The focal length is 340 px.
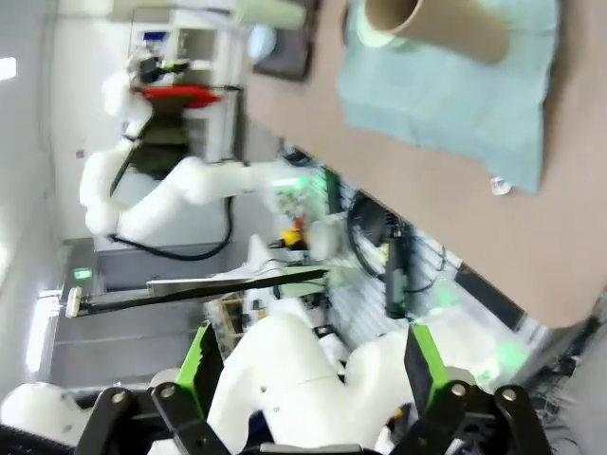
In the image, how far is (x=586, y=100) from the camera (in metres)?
0.241

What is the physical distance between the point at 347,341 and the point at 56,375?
3.397 meters

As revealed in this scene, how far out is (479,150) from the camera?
0.368m

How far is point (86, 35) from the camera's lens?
2.985 metres

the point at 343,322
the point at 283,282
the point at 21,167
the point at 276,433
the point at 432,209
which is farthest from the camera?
the point at 21,167

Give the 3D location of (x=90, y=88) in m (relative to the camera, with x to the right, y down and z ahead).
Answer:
(-2.653, -1.798, 3.339)

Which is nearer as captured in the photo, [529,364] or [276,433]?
[276,433]

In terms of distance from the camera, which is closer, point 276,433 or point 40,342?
point 276,433

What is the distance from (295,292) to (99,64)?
4040mm

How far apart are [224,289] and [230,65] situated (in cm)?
406.6

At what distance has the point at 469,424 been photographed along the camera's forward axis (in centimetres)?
8.4

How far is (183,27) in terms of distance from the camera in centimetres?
350.7

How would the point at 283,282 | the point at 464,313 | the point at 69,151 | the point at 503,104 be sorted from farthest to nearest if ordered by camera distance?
the point at 69,151 → the point at 283,282 → the point at 464,313 → the point at 503,104

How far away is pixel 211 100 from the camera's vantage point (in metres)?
3.984

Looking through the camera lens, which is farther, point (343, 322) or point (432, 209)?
point (343, 322)

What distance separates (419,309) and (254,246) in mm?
911

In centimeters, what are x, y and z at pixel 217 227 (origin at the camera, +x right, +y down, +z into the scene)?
(-127.4, -12.5, 474.4)

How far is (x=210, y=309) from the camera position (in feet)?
10.735

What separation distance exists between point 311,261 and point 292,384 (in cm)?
67.2

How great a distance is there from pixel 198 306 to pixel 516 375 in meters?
3.660

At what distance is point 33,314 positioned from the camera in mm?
2962

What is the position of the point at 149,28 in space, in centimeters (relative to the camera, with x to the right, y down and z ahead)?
(-191.5, -250.1, 331.7)

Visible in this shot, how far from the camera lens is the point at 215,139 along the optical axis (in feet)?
14.353
